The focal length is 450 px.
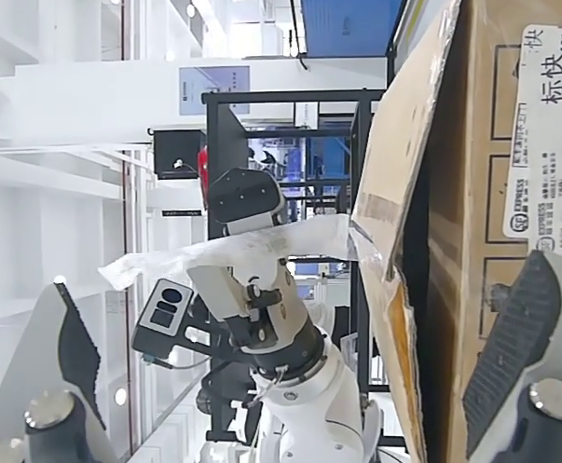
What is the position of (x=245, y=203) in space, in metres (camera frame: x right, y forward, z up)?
(-0.030, 0.356, 0.016)

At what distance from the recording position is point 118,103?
4048 mm

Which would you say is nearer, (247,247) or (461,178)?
(461,178)

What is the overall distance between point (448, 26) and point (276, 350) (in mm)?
250

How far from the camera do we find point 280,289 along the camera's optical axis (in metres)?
0.326

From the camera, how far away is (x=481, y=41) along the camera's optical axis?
0.505 feet

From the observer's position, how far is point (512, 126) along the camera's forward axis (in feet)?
0.513

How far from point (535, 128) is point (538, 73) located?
0.064 feet

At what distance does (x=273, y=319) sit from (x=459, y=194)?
7.33 inches

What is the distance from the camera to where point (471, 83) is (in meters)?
0.157

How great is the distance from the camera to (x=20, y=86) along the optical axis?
4.114m

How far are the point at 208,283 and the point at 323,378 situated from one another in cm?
14.0

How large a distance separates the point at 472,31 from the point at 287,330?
0.242 meters

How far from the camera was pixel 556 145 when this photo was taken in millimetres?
155

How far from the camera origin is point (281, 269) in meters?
0.331

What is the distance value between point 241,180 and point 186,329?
13.5cm

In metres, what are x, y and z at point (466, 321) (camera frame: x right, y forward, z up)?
(0.072, 0.172, -0.038)

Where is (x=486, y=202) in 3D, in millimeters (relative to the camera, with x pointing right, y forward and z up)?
(75, 161, 8)

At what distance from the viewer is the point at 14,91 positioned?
13.528 ft
